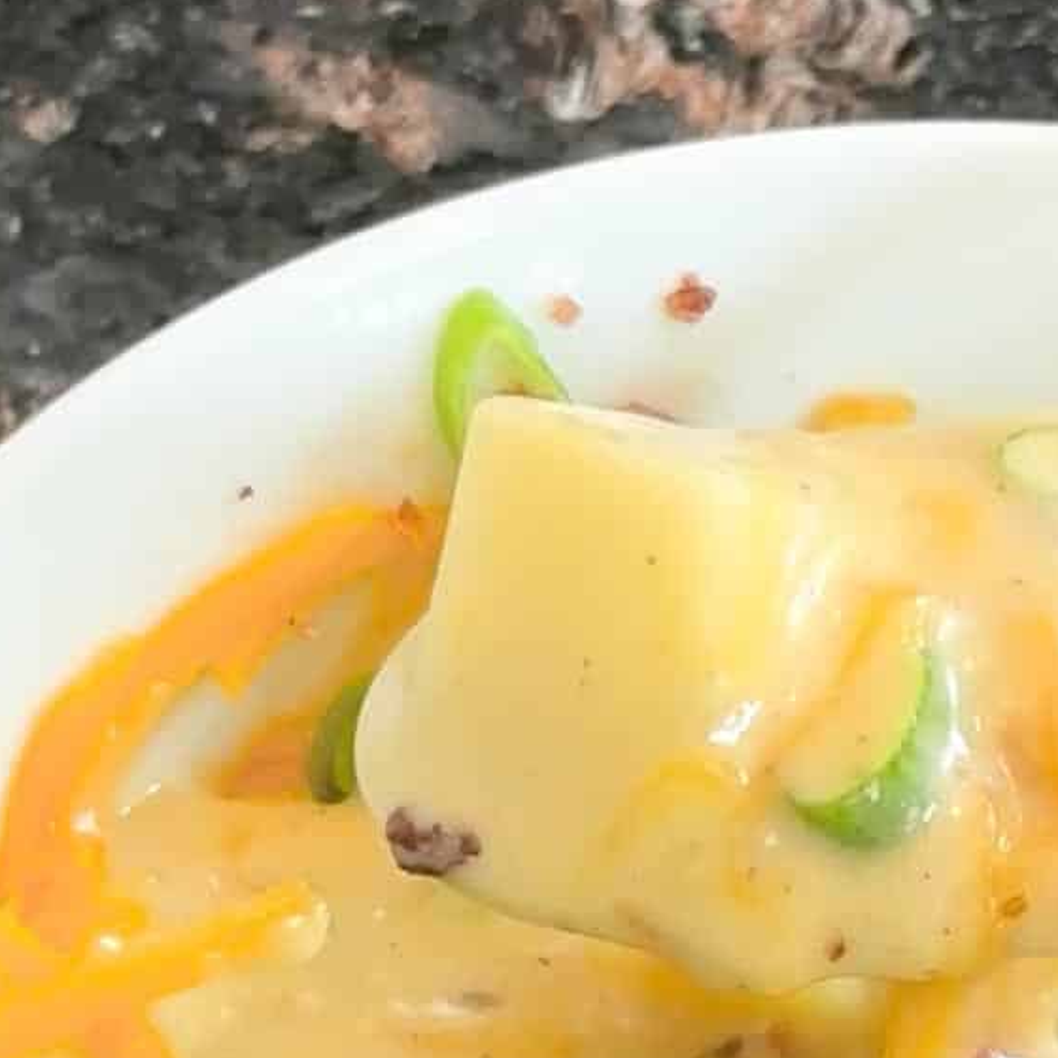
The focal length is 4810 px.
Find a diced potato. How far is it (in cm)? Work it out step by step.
Pixel: (580, 637)
Opposite edges: (467, 883), (698, 433)
Span in pixels = √((698 − 467)² + (883 − 433)²) = 506 px
Actual span ≈ 2.9 cm
Distance = focal length × actual span / span in pixels = 4810 × 2.9 / 506 = 27.6 cm
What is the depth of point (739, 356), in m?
0.337
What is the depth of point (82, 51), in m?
0.378
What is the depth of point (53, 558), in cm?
31.4
